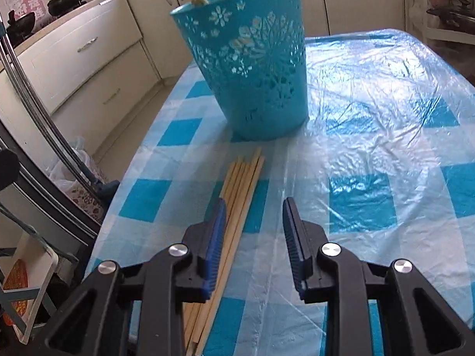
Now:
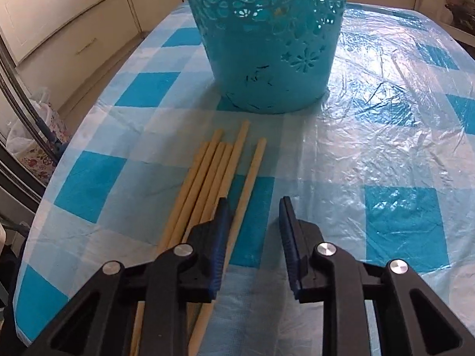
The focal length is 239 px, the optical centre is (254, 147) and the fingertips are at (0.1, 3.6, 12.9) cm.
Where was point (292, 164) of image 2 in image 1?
[280, 170]
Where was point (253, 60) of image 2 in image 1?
[247, 107]
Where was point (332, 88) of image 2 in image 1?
[311, 114]
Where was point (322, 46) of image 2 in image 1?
[290, 89]
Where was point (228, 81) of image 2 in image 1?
[236, 122]
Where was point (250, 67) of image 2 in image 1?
[246, 111]
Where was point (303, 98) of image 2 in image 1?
[285, 126]
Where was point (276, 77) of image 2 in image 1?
[264, 115]
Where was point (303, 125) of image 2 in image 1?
[288, 144]
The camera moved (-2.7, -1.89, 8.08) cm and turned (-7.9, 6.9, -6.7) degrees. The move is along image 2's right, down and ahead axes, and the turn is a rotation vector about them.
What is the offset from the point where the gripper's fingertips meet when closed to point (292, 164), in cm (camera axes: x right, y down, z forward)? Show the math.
In image 1: (280, 170)
Lens distortion: small
With the camera's turn undone = (280, 170) rotated by (7.9, -6.9, 6.7) degrees = (250, 138)
Disparity in x = 250 - 292 = -42 px
Pixels from centre = 250 - 254 = -4 px
Depth = (focal length * move right - pixels from centre * move ahead) / disparity = (239 * (-2.7) - (-4) * 8.08) / (-42) = (-645.3 - (-32.32)) / (-42) = -612.98 / (-42) = 14.6 cm
Right of the camera = (x - centre x) * depth / focal length = (292 - 254) * 14.6 / 239 = 2.3 cm
Down from the camera = (y - centre y) * depth / focal length = (164 - 147) * 14.6 / 239 = 1.0 cm
From the fingertips = (right, down, depth) - fingertips = (2.3, 1.0, 14.6) - (0.1, 3.6, 12.9) = (2.2, -2.6, 1.7) cm
If I closed now, would that point be between the fingertips? no
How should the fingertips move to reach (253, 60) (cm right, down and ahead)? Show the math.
In image 1: (247, 107)
Lens distortion: small
With the camera's turn undone = (247, 107) rotated by (7.9, -6.9, 6.7) degrees = (224, 69)
Disparity in x = 224 - 253 = -29 px
Pixels from centre = 224 - 254 = -30 px
Depth = (focal length * move right - pixels from centre * move ahead) / disparity = (239 * (-2.7) - (-30) * 8.08) / (-29) = (-645.3 - (-242.4)) / (-29) = -402.9 / (-29) = 13.9 cm
Right of the camera: about -0.1 cm
Down from the camera: about -5.3 cm
From the fingertips = (right, down, depth) - fingertips = (-0.1, -5.3, 13.9) - (0.1, 3.6, 12.9) = (-0.2, -8.9, 1.0) cm
If I closed now, would that point be between the fingertips? no
